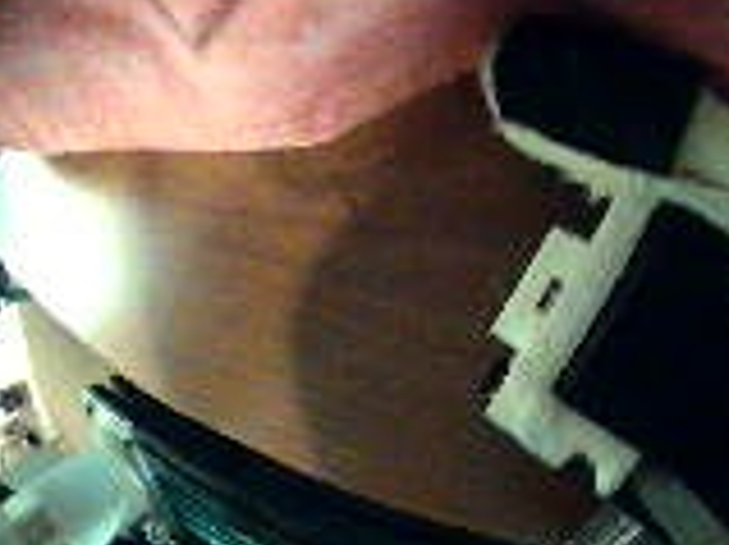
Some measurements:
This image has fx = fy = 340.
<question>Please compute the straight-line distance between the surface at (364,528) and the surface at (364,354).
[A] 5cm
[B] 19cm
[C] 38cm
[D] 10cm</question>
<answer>B</answer>
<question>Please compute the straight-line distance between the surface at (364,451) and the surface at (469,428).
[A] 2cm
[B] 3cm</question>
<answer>B</answer>
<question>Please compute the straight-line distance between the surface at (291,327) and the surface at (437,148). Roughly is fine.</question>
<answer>6cm</answer>
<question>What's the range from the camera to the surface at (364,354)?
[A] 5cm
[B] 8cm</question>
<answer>B</answer>
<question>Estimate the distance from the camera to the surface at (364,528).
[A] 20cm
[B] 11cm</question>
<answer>A</answer>
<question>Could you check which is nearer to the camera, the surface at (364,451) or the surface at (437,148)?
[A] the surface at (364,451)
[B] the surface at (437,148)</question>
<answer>B</answer>
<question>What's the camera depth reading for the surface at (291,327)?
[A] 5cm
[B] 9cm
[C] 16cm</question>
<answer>B</answer>
